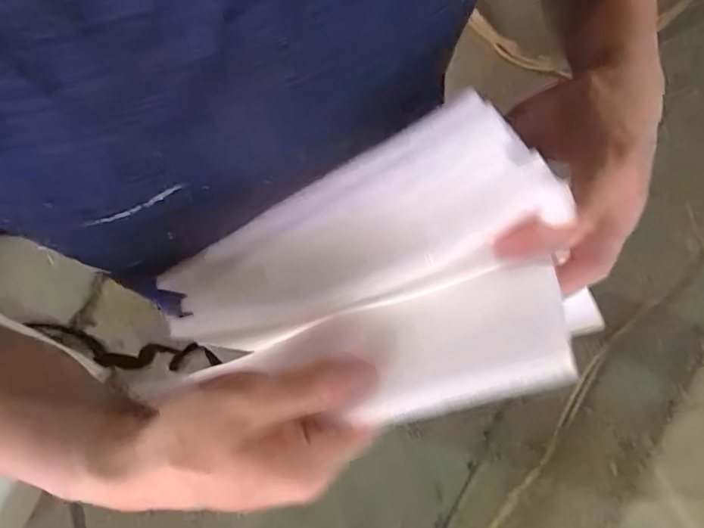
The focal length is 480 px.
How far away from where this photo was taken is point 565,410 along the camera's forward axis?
131.0 centimetres

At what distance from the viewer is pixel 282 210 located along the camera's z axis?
26.4cm

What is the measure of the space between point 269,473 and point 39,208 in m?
0.151

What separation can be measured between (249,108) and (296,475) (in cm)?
15.8

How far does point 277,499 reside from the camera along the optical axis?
8.01 inches

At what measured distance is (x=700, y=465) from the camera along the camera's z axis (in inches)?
45.05

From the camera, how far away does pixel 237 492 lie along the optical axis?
20.2 cm

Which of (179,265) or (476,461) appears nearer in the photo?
(179,265)

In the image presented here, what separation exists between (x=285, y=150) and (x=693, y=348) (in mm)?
1484

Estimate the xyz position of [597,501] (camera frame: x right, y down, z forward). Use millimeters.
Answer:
(636, 617, 1251)

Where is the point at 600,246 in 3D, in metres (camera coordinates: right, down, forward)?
(0.125, -0.009, 0.243)

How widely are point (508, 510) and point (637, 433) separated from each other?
0.404 meters

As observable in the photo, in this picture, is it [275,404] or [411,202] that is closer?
[275,404]

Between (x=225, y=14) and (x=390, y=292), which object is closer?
(x=225, y=14)

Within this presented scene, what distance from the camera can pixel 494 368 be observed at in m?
0.218

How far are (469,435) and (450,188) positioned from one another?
1.212 meters

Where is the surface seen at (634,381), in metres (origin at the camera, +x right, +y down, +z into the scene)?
(0.794, 0.331, 1.357)

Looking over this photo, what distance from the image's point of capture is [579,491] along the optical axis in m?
1.287

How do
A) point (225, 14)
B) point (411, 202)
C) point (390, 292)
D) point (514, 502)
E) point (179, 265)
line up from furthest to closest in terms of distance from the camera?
point (514, 502)
point (179, 265)
point (390, 292)
point (411, 202)
point (225, 14)

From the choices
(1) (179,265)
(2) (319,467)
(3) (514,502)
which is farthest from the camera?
(3) (514,502)

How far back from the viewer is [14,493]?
118.4 centimetres

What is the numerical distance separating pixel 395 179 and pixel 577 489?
4.476 ft

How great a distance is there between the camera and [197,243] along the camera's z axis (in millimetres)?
280
